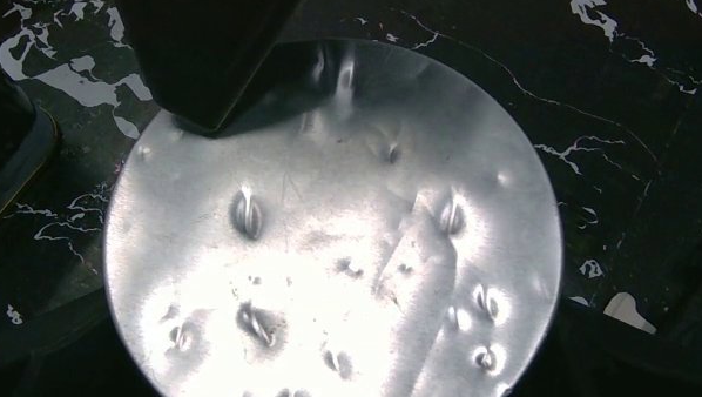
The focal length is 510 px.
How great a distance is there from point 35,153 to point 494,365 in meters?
0.149

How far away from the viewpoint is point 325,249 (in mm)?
87

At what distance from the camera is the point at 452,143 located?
9.5 cm

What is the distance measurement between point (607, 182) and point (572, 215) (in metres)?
0.019

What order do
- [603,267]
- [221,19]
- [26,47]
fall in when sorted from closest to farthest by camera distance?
[221,19] < [603,267] < [26,47]

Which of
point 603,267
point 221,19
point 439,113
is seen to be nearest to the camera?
point 221,19

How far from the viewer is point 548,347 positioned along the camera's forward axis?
0.082m

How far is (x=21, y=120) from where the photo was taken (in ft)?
0.479

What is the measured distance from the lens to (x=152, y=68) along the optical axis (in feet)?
0.270

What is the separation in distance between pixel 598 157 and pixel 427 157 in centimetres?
10.8

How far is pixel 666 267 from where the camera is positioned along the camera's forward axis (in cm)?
16.7

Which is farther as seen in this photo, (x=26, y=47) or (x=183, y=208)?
(x=26, y=47)

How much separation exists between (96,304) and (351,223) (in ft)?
0.157

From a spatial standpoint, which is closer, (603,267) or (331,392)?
(331,392)

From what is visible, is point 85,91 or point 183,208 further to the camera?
point 85,91

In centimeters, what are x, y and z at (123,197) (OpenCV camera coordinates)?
(-4.1, 0.0, 9.0)

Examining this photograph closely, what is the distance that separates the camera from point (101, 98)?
173 mm

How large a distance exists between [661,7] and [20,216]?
24.7cm

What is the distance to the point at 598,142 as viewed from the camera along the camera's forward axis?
0.582 ft

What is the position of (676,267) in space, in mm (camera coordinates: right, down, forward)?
(107, 23, 168)

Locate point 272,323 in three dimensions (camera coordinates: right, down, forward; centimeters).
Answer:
(-1.3, 2.0, 8.2)

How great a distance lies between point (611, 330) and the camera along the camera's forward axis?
0.083 metres
